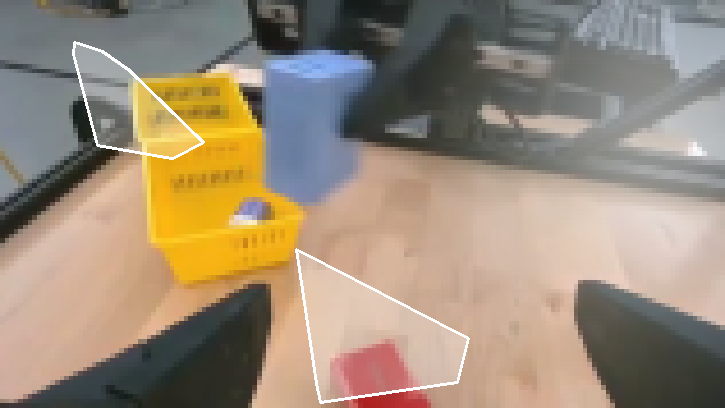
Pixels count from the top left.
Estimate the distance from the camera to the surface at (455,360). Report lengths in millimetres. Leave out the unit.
323
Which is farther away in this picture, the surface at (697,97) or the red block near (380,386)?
surface at (697,97)
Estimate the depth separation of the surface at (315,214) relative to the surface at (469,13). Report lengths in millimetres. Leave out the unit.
251
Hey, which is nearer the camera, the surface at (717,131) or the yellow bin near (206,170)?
yellow bin near (206,170)
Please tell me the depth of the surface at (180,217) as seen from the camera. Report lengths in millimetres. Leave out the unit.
433
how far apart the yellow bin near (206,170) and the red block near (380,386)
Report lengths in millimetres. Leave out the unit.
285
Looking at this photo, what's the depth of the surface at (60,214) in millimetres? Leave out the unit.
425
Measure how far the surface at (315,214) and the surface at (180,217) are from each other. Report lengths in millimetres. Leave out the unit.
125
